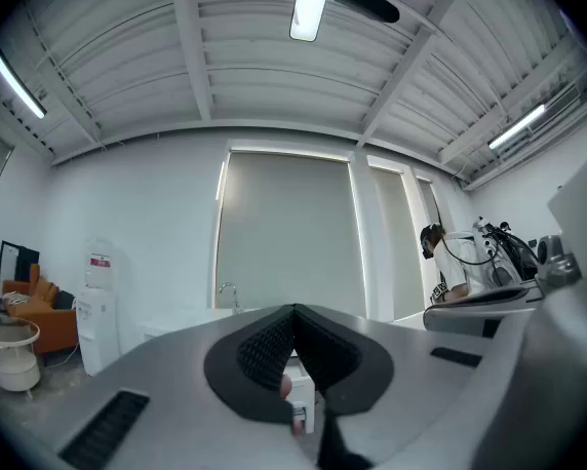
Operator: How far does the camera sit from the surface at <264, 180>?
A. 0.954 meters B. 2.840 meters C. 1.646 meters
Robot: C
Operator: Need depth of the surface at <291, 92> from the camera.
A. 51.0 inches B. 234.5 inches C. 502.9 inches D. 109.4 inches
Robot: A
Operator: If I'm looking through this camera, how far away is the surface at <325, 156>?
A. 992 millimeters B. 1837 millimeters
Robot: B
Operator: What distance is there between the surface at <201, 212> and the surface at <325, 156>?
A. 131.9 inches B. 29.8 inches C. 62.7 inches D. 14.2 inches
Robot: C
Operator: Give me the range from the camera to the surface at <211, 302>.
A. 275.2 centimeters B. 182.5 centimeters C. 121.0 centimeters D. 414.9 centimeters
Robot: C
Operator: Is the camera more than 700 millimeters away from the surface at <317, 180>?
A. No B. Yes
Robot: B
